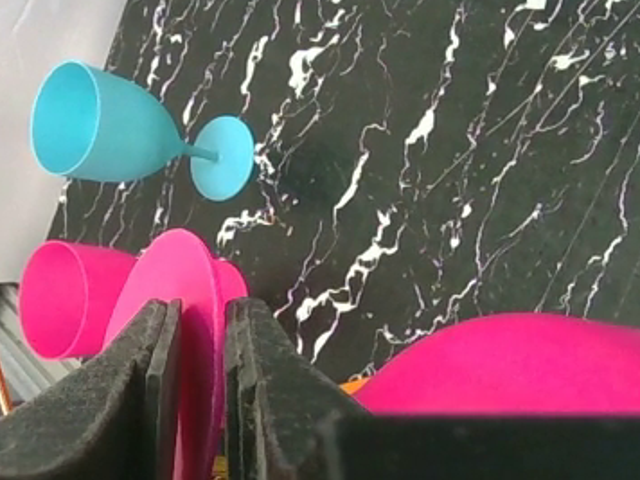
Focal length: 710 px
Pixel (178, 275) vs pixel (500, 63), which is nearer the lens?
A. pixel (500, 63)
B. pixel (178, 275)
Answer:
B. pixel (178, 275)
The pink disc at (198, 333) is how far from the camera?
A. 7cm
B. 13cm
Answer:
B. 13cm
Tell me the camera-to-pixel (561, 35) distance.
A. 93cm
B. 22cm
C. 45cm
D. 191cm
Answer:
C. 45cm
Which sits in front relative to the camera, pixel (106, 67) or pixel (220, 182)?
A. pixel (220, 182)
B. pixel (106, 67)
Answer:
A. pixel (220, 182)
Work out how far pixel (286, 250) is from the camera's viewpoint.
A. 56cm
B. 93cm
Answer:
A. 56cm
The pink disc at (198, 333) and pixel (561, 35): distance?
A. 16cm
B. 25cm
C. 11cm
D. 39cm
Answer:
D. 39cm
